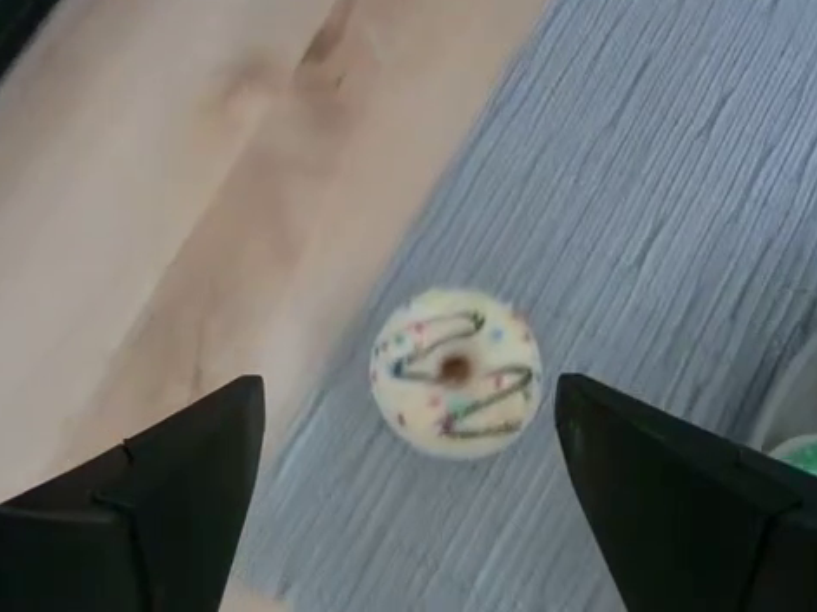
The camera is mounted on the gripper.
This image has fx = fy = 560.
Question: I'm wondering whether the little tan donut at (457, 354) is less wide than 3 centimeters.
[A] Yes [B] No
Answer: B

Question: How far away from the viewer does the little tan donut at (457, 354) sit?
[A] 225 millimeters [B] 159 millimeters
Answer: B

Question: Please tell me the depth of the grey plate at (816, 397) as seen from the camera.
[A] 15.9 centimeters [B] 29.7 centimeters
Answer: A

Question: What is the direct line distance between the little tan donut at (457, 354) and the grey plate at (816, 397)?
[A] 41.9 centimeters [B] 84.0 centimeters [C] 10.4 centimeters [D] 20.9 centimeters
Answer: C

